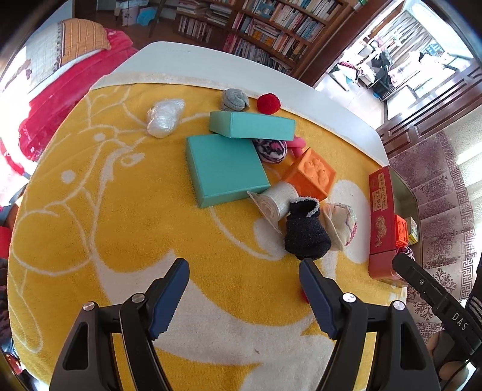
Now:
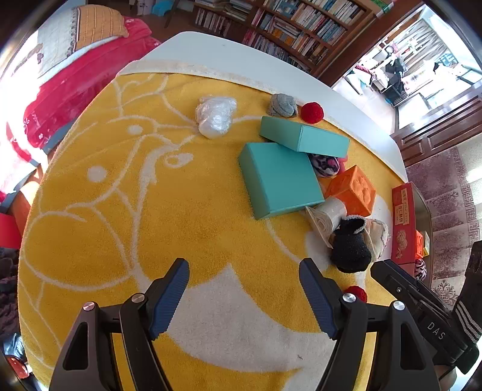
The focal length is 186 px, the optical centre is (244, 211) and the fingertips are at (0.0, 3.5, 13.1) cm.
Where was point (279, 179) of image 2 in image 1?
[217, 166]
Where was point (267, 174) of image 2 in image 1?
[204, 163]
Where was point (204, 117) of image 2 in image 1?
[150, 119]
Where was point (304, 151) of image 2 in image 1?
[239, 136]
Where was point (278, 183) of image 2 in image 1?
[215, 170]
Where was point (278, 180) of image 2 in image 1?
[215, 168]
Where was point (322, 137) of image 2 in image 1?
[261, 121]
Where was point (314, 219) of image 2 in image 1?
[260, 204]
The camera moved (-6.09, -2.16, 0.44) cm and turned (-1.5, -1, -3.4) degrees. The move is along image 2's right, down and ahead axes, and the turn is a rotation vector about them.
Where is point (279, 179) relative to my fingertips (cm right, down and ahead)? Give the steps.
Match in image 1: (217, 166)
Lens distortion: small
With the camera's turn undone = (217, 166) rotated by (1.5, 1, 3.4) degrees = (223, 159)
Parallax in x = 223 - 279 = -56 px
Pixels from centre = 223 - 244 = -21 px
Depth = (focal length * move right - pixels from centre * move ahead) / parallax = (186 * (-6.09) - (-21) * 0.44) / (-56) = (-1132.74 - (-9.24)) / (-56) = -1123.5 / (-56) = 20.1 cm
Right of the camera ≈ 3.9 cm
Down from the camera ≈ -3.6 cm
Offset = (right, down, depth) - fingertips = (3.9, -3.6, 20.1) - (0.0, 3.5, 13.1) = (3.9, -7.1, 7.0) cm
Would closing now pinch that exact spot? no
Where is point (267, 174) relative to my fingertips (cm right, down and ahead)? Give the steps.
Match in image 1: (204, 163)
Lens distortion: small
With the camera's turn undone = (204, 163) rotated by (1.5, 1, 3.4) degrees = (210, 156)
Parallax in x = 210 - 267 = -57 px
Pixels from centre = 210 - 244 = -34 px
Depth = (focal length * move right - pixels from centre * move ahead) / parallax = (186 * (-6.09) - (-34) * 0.44) / (-57) = (-1132.74 - (-14.96)) / (-57) = -1117.78 / (-57) = 19.6 cm
Right of the camera = (x - centre x) * depth / focal length = (267 - 244) * 19.6 / 186 = 2.4 cm
Down from the camera = (y - centre y) * depth / focal length = (174 - 211) * 19.6 / 186 = -3.9 cm
Offset = (right, down, depth) - fingertips = (2.4, -3.9, 19.6) - (0.0, 3.5, 13.1) = (2.4, -7.4, 6.5) cm
Would closing now pinch that exact spot? no
